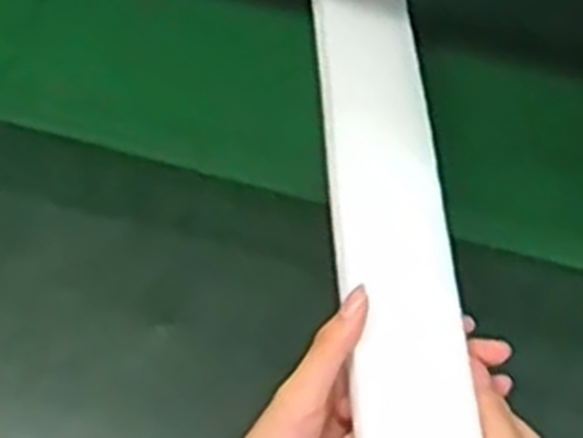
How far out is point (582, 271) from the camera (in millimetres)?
579

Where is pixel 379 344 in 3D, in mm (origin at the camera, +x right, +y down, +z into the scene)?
(41, 58, 493)

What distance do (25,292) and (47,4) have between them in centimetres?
21.4

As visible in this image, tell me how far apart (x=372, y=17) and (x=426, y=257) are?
18.2 centimetres

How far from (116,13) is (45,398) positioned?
0.265 m

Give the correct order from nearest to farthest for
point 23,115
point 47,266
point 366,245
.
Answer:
point 366,245 < point 47,266 < point 23,115

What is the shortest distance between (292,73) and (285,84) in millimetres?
11

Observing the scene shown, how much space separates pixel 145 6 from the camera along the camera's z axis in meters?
0.701

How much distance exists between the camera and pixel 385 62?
622mm

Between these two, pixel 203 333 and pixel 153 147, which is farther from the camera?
pixel 153 147

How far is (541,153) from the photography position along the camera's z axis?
642mm

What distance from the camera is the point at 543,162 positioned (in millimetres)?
638

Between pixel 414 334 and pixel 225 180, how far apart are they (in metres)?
0.170

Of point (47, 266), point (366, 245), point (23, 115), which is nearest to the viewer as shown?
point (366, 245)

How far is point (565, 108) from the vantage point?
0.654 meters

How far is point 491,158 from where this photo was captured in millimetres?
641

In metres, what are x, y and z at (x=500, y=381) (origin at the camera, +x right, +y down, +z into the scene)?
(0.099, 0.077, 0.506)

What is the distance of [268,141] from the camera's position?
62.6 centimetres

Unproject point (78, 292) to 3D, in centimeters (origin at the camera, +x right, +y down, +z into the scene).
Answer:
(-11.3, 3.9, 57.8)

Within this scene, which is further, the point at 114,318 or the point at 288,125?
the point at 288,125

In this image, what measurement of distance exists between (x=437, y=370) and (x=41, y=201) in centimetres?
25.2

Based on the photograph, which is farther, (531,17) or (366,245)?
(531,17)

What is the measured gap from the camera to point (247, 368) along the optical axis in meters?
0.546
